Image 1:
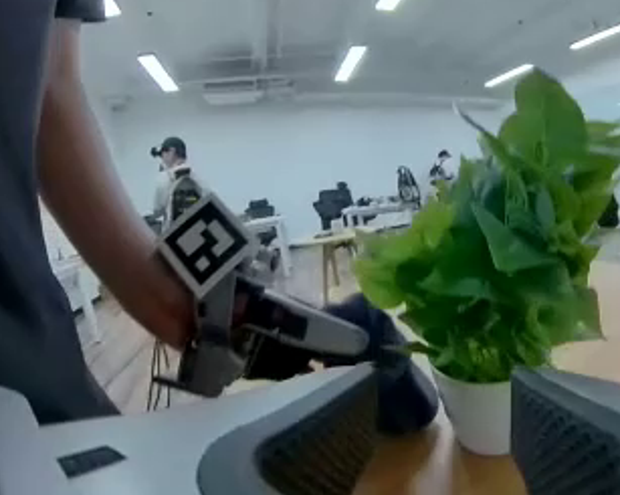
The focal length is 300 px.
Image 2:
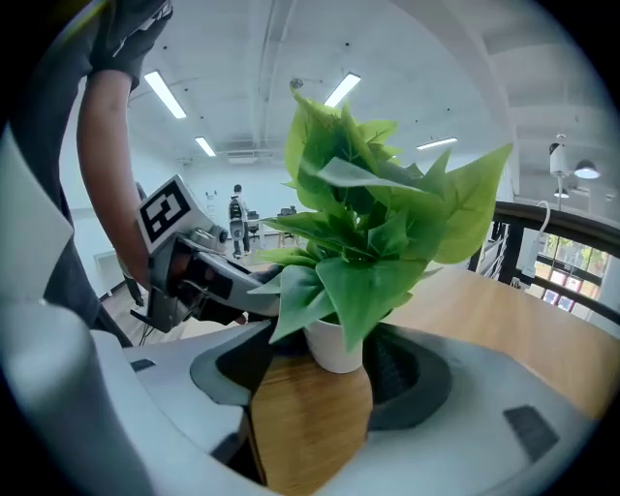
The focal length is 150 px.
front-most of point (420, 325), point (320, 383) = Point (320, 383)
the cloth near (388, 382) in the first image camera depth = 27.8 centimeters
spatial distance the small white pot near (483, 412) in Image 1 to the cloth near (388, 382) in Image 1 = 9.7 centimeters
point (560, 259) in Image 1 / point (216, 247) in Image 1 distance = 26.0 centimeters
